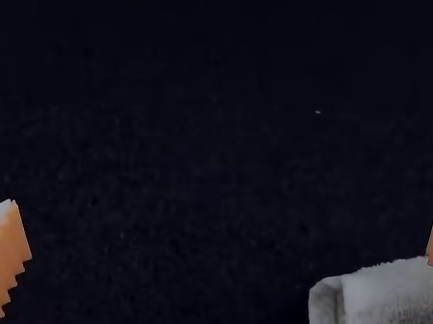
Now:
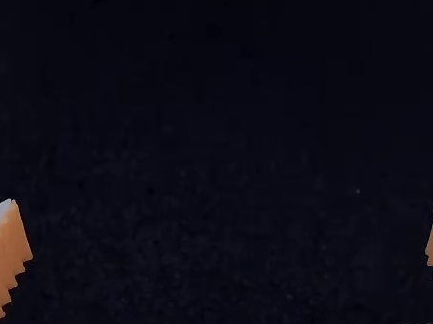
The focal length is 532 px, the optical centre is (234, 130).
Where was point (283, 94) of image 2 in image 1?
[222, 21]
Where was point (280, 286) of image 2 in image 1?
[240, 232]
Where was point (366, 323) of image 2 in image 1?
[343, 262]
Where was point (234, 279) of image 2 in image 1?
[188, 230]
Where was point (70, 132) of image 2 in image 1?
[0, 98]
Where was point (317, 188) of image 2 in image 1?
[270, 117]
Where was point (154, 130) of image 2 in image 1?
[85, 81]
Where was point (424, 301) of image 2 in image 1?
[409, 230]
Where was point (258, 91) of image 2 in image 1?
[195, 22]
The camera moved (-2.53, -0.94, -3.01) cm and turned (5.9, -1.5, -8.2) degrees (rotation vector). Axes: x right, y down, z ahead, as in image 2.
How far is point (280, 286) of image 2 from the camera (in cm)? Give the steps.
In image 1: (240, 232)
Lens distortion: too large to triangulate
Depth ≈ 28.4 cm
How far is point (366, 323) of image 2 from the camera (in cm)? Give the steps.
In image 1: (343, 262)
Lens distortion: too large to triangulate
Depth ≈ 27.8 cm
